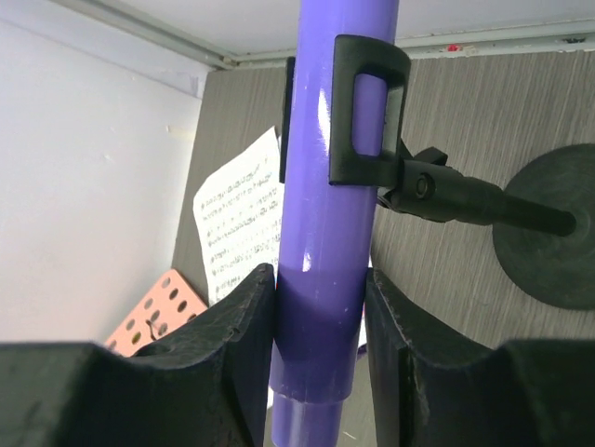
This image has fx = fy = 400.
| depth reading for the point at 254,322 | 3.9 in |
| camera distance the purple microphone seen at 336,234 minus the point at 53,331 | -20.7 in |
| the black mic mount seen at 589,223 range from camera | 9.6 in |
